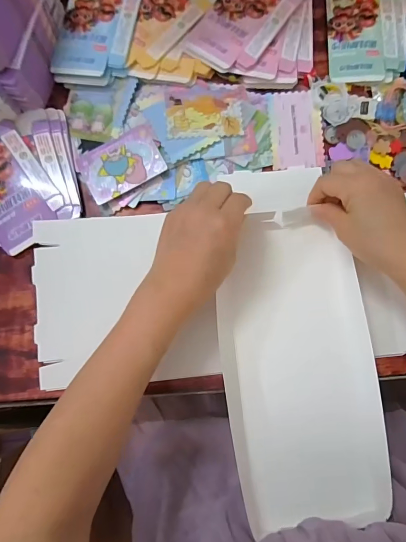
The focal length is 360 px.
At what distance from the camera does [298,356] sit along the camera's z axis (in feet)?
1.201

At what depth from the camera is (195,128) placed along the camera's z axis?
1.447 feet

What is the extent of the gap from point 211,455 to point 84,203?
340 millimetres

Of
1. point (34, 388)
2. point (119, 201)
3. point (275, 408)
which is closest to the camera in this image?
point (275, 408)

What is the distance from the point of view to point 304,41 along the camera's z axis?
0.460 metres

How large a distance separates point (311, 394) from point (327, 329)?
0.235 ft

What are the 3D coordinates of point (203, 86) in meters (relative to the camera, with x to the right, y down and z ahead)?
(0.007, -0.212, 0.461)

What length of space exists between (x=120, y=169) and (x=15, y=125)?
12.7 cm

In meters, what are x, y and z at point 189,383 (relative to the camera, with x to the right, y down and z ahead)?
(-0.013, 0.124, 0.381)

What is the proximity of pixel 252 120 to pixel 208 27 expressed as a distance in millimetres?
121

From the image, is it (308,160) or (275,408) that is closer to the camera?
(275,408)

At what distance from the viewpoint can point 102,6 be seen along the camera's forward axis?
48.7cm

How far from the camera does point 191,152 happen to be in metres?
0.436

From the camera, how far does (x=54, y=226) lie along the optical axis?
432 mm

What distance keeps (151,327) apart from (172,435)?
0.210m

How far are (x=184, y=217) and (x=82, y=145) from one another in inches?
7.79

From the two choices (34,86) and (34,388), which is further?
(34,86)

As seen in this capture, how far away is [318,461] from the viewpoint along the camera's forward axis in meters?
0.334

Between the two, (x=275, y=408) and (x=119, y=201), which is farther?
(x=119, y=201)

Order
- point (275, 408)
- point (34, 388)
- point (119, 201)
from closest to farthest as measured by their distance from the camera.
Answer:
point (275, 408), point (34, 388), point (119, 201)

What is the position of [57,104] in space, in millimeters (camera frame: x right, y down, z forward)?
(-161, -187, 479)

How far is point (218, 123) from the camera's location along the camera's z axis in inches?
17.39

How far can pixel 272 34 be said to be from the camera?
1.493ft
